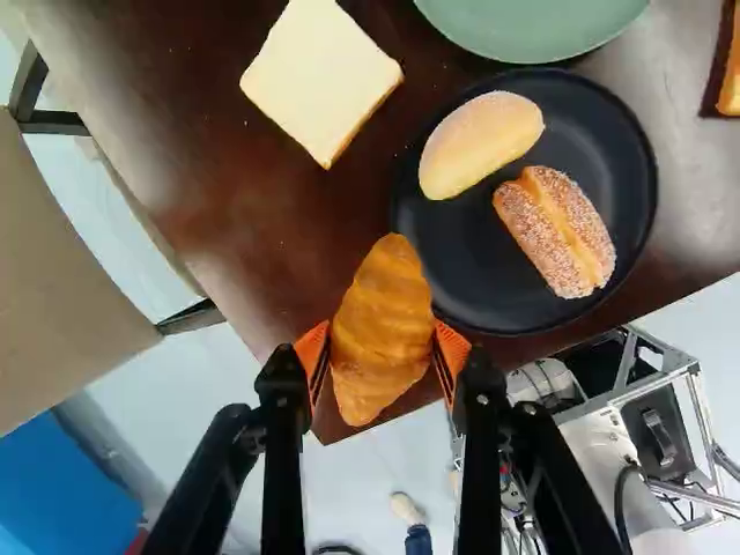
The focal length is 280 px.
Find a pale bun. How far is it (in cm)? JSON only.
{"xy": [480, 138], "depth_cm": 22.1}
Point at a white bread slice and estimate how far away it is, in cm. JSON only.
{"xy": [322, 79], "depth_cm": 25.2}
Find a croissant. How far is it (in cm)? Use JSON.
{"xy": [380, 312], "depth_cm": 15.8}
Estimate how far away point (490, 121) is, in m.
0.217
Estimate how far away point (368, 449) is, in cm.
140.9
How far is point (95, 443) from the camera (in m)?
1.536
